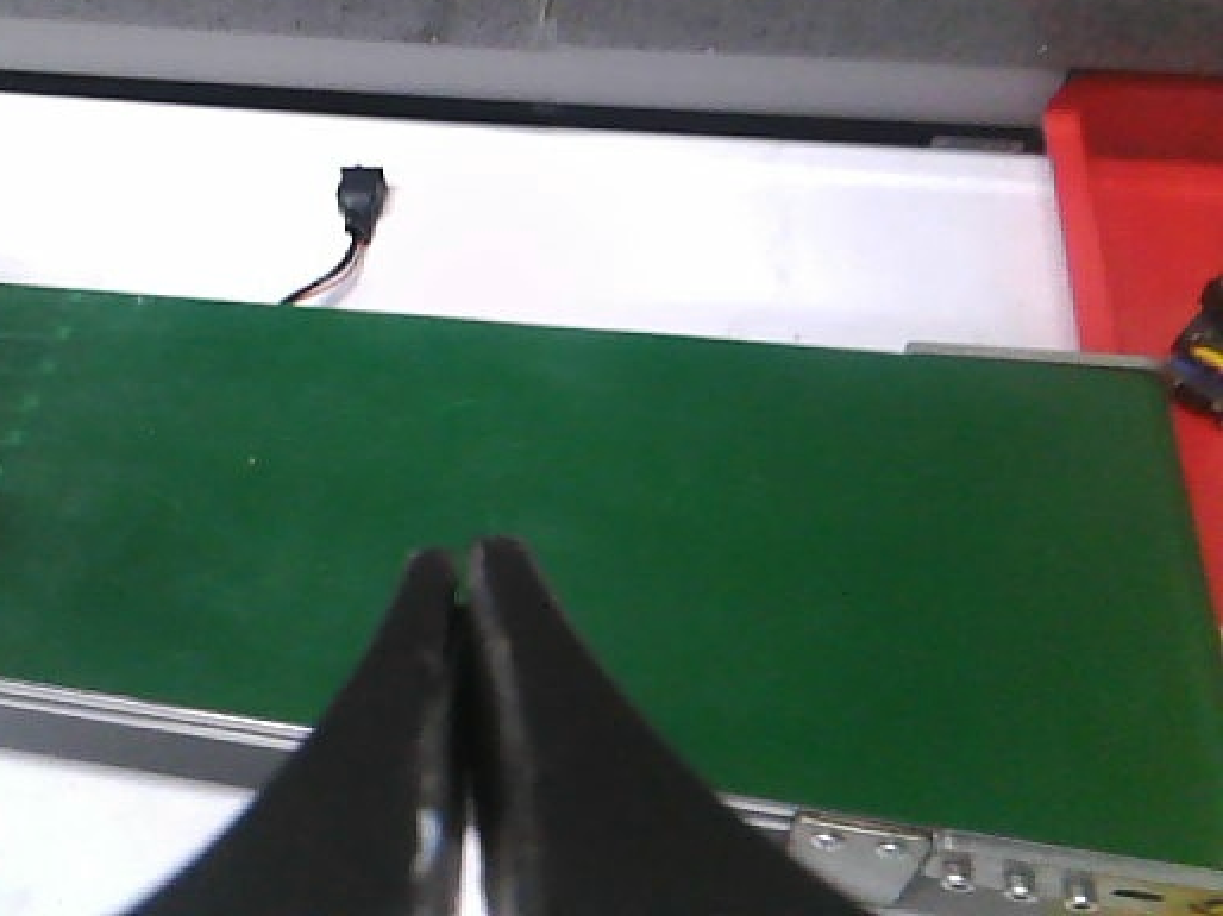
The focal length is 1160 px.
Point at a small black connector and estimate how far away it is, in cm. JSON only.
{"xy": [362, 189], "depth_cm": 52.0}
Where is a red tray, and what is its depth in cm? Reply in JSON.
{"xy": [1136, 141], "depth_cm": 48.7}
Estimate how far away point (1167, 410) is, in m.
0.349
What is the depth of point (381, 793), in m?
0.073
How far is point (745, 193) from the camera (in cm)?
51.3
